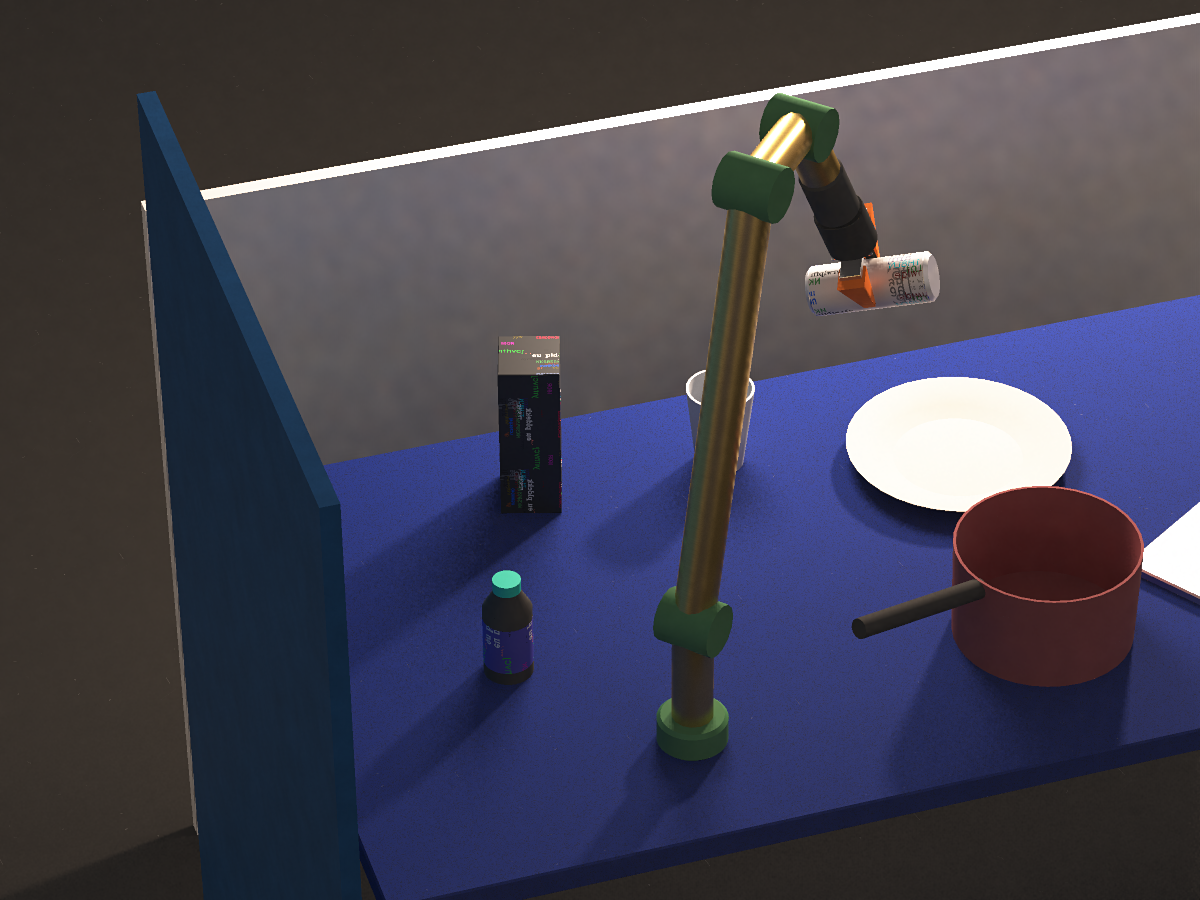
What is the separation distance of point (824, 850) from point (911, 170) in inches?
34.05

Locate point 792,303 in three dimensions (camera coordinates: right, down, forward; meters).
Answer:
(0.232, -0.176, 5.263)

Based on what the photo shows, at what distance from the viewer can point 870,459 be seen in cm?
487.3

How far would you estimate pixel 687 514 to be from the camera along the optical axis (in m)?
4.361

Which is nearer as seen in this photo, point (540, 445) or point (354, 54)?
point (540, 445)

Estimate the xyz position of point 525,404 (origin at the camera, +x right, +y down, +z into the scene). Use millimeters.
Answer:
(-81, -49, 4732)

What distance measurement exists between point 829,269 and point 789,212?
61.4 centimetres

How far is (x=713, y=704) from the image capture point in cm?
448.4

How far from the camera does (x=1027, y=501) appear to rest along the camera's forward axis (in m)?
4.672

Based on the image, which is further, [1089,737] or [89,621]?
[89,621]

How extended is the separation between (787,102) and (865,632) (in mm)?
543

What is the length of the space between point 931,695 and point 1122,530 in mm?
278

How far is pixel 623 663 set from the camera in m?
4.612

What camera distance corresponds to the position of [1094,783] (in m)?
5.523

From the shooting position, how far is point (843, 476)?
487.1cm

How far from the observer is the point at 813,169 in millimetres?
4404

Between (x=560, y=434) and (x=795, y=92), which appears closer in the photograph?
(x=560, y=434)
